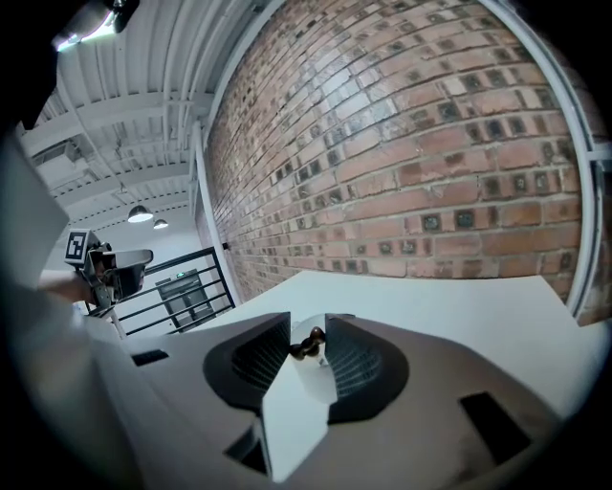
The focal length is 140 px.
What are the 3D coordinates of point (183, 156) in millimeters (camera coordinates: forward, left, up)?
(2200, 2576, 1794)

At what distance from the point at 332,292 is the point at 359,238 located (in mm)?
185

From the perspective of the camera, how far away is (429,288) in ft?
0.892

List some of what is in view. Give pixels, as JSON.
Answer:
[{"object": "pale shiny spoon", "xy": [308, 362]}]

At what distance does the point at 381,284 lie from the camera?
1.210 ft

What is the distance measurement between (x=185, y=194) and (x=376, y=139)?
5450mm

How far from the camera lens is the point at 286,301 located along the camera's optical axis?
42.4cm

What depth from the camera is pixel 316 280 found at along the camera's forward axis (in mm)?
523

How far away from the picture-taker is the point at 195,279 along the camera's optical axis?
1.490 metres

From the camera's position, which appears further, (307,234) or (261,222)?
(261,222)

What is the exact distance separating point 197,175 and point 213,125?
1.863 m

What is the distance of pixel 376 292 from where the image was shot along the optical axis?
342 mm

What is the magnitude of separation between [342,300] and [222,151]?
1.543 m

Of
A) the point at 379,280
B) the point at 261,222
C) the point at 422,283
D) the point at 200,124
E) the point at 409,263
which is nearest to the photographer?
the point at 422,283

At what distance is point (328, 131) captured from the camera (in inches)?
15.64

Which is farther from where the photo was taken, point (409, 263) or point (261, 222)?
point (261, 222)

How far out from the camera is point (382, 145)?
307 millimetres

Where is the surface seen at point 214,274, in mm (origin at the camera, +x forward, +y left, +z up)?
(1631, 1161, -414)
